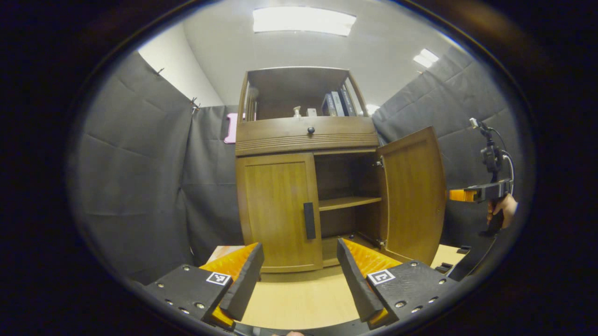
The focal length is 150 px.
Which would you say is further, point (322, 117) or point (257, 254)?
point (322, 117)

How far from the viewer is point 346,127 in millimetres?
238

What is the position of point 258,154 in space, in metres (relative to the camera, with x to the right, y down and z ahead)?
(-0.065, -0.030, 0.230)

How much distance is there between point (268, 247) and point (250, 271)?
13.4cm

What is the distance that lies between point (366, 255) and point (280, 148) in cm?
19.7

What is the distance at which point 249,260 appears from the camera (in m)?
0.099

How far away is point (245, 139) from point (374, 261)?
0.249 m

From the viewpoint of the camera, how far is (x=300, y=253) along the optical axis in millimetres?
213

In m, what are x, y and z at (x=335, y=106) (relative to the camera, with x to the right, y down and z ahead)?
(0.090, -0.178, 0.325)

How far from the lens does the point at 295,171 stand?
226 millimetres

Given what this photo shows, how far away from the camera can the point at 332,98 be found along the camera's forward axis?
33.5 cm

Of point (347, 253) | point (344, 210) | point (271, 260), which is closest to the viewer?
point (347, 253)

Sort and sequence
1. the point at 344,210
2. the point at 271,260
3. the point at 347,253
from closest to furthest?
the point at 347,253
the point at 271,260
the point at 344,210

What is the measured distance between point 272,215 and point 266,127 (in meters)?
0.161

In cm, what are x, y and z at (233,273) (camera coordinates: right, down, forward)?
(-4.7, 8.5, 7.6)

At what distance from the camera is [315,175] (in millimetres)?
225

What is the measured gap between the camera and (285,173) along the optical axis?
0.739 ft

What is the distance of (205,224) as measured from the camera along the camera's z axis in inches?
27.15

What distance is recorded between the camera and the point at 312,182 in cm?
22.4

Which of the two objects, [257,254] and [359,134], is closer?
[257,254]

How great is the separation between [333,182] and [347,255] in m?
0.300

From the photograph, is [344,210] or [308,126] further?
[344,210]

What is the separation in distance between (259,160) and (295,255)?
7.38 inches
